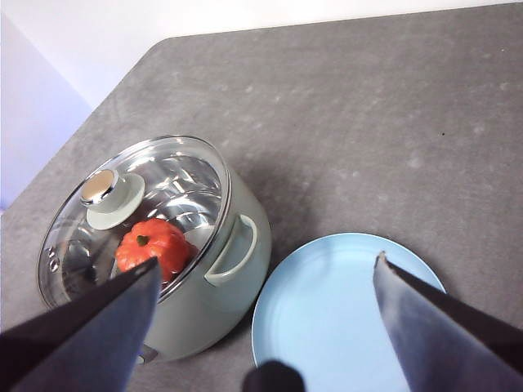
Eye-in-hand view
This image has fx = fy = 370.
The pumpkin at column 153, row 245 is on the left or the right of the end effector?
Left, I think.
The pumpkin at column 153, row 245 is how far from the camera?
It's 412 millimetres away.
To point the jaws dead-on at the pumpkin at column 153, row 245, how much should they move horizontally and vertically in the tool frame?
It's 128 millimetres to the left and 129 millimetres down in the gripper's frame.
